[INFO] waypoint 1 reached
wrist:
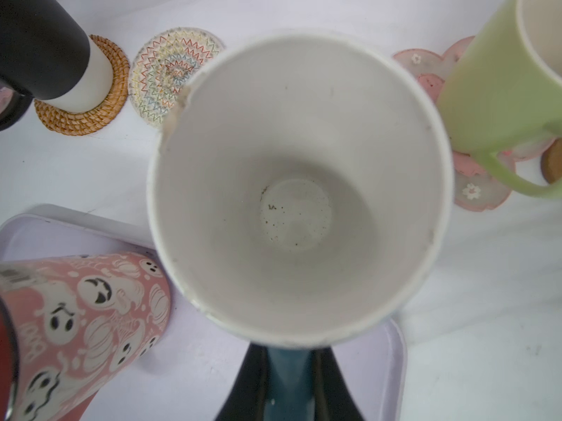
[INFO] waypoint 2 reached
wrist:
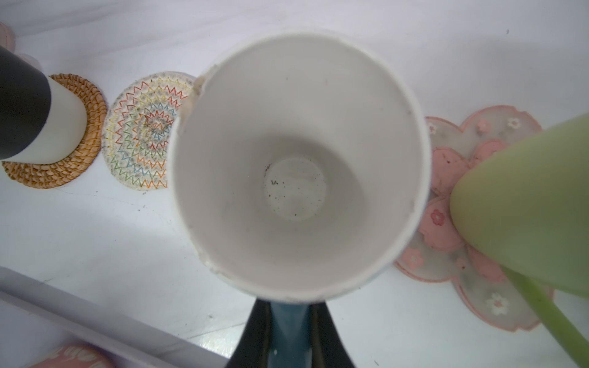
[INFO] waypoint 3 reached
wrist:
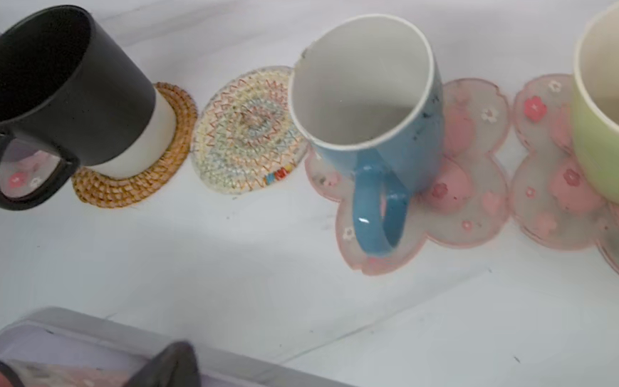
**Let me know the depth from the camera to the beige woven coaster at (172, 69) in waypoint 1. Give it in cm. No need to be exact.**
24 cm from the camera.

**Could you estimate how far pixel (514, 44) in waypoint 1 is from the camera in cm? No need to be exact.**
It's 11 cm away.

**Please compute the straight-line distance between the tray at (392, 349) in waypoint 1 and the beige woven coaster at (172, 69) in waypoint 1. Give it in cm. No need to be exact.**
About 32 cm.

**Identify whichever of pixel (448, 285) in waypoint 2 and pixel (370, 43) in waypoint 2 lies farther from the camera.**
Pixel (370, 43) in waypoint 2 is the farther one.

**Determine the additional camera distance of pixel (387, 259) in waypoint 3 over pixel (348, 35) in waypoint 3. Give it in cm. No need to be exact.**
About 5 cm.

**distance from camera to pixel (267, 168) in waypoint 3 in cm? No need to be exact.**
Looks like 38 cm.

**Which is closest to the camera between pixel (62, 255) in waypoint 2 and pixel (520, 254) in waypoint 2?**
Pixel (520, 254) in waypoint 2 is closest.

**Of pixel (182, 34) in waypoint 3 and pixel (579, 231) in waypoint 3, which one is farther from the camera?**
Pixel (182, 34) in waypoint 3, I'd say.

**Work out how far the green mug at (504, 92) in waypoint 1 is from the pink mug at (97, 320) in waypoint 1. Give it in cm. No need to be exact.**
Roughly 26 cm.

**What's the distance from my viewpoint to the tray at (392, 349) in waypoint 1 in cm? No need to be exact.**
Around 19 cm.

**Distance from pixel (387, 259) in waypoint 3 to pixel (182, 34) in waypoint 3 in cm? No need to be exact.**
Just about 30 cm.

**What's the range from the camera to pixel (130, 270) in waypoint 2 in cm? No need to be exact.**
I'd estimate 17 cm.

